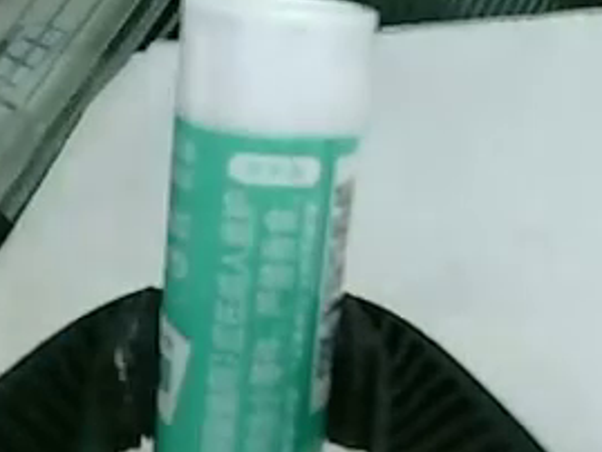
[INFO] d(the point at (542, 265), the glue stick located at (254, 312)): 0.339 m
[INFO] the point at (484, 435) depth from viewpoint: 0.107 m
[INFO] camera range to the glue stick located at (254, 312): 0.125 m
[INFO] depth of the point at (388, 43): 0.600 m
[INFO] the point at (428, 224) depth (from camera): 0.494 m
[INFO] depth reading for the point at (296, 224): 0.122 m
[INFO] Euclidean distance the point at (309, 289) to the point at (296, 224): 0.009 m
